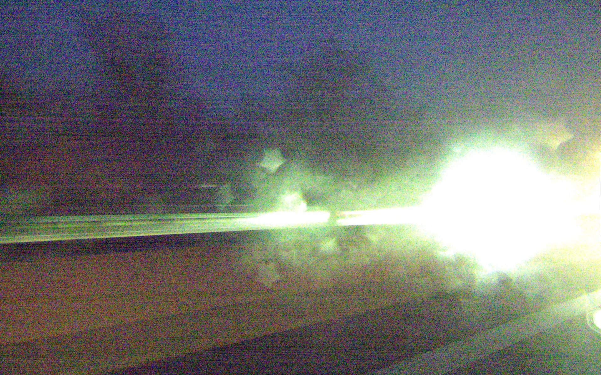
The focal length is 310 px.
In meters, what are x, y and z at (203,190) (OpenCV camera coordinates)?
(-11.36, 0.05, 35.26)

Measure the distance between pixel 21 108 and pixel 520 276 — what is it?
27559 millimetres

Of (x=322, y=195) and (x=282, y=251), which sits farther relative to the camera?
(x=322, y=195)

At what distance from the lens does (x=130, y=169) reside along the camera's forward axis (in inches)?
1038

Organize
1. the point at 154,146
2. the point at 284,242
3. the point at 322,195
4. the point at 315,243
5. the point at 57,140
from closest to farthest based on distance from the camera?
the point at 284,242, the point at 315,243, the point at 57,140, the point at 154,146, the point at 322,195

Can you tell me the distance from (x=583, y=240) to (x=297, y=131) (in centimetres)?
2667

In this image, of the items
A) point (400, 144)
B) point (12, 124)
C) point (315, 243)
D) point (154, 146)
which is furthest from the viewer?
point (400, 144)

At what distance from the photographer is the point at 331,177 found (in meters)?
37.1

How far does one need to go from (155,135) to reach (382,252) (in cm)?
2726

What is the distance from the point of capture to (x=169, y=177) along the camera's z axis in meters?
28.8

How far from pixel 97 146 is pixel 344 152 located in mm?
22236

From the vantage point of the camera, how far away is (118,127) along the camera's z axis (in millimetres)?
25845

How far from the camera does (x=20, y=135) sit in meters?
22.3

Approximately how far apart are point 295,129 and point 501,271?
2810 centimetres

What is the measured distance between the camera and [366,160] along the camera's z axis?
38.7 metres

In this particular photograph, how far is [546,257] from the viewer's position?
655 centimetres

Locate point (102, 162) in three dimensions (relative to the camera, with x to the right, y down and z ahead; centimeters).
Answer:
(-1582, -212, 2435)

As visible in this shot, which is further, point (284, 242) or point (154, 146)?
point (154, 146)

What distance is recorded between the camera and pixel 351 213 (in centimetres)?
593

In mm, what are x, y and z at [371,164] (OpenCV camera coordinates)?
(9073, -3187, 41032)

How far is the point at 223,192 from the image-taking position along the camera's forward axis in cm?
3485

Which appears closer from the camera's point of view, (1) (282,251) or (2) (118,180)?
(1) (282,251)

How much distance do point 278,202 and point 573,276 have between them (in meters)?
30.6
